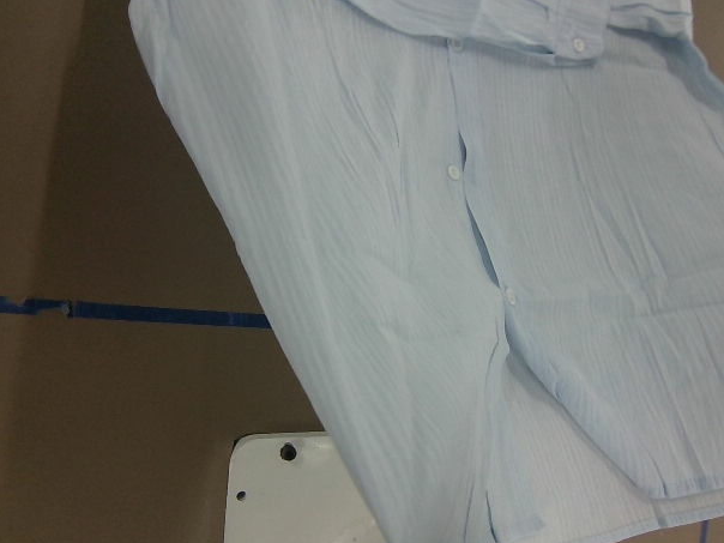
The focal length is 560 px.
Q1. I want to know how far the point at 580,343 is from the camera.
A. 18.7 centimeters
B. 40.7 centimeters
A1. B

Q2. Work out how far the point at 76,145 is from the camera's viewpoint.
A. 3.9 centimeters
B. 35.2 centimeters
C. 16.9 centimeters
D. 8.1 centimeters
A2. B

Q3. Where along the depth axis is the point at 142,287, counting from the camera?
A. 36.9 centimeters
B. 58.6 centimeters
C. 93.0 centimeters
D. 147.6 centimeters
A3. A

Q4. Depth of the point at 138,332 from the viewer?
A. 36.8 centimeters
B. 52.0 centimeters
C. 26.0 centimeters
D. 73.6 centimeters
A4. A

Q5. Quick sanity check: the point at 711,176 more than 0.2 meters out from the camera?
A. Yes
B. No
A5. A

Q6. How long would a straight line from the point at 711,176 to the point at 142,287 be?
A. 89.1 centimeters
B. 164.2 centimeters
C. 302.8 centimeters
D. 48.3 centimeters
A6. D

